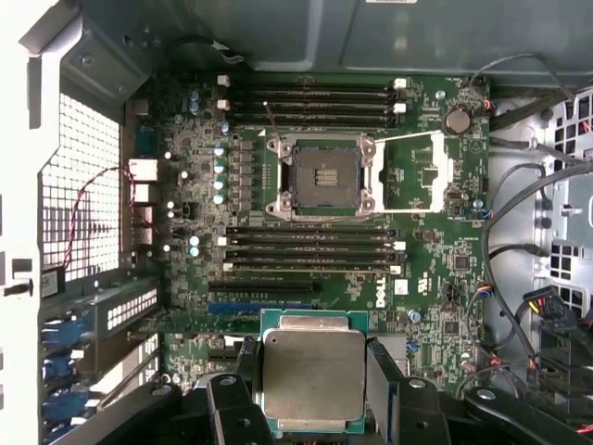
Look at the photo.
**Is the cpu seen at (312, 375) further back in the scene than the motherboard seen at (426, 250)? Return a boolean.**
false

**How far is the open socket seen at (322, 176) from where the picture was taken?**
The distance between the lens and the open socket seen at (322, 176) is 32.1 centimeters.

**The spot at (385, 177) nearer to the lens than the spot at (61, 419)? Return a boolean.**
false

**depth check: the spot at (71, 305) vs the spot at (182, 140), which is farther**
Comparing how far the spot at (71, 305) and the spot at (182, 140) are from the camera, the farther is the spot at (182, 140).

**Which is the more distant of the spot at (294, 387) and the spot at (205, 392)?**
Comparing the spot at (205, 392) and the spot at (294, 387), the more distant object is the spot at (294, 387).

**How far is the open socket seen at (322, 176) away from the motherboard seen at (426, 250)?**
Straight-line distance, the open socket seen at (322, 176) to the motherboard seen at (426, 250): 11.3 centimeters.

**distance from camera to the spot at (507, 335)?**
The spot at (507, 335) lies at roughly 33.6 centimeters from the camera.

